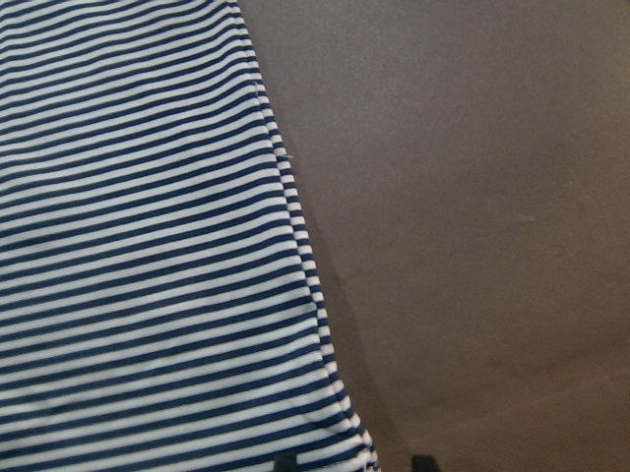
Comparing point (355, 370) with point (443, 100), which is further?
point (443, 100)

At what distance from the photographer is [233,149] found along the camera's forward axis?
18.9 cm

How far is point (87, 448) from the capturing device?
0.538 feet

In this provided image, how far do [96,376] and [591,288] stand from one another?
18.7cm

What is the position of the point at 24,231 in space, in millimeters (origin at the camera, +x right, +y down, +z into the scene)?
(-122, -1, 190)

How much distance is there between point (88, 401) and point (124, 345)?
0.023 meters

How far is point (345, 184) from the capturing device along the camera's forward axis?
18.6 centimetres

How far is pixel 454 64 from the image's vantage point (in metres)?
0.196

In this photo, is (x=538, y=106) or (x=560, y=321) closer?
(x=560, y=321)

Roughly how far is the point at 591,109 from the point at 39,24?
0.253 m

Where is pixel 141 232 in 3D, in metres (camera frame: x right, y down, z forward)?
(-0.071, -0.001, 0.185)

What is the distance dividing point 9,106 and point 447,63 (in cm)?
19.8

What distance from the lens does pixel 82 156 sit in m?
0.197

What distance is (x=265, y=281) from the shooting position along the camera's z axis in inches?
6.81

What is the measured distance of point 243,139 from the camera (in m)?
0.190

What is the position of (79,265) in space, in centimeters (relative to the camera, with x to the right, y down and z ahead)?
(-9.6, 1.2, 18.4)

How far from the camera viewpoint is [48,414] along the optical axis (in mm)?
169

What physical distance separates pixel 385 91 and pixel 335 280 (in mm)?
85

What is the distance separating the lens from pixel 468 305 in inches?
6.65

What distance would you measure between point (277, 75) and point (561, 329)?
15.5cm

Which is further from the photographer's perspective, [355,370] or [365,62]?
[365,62]
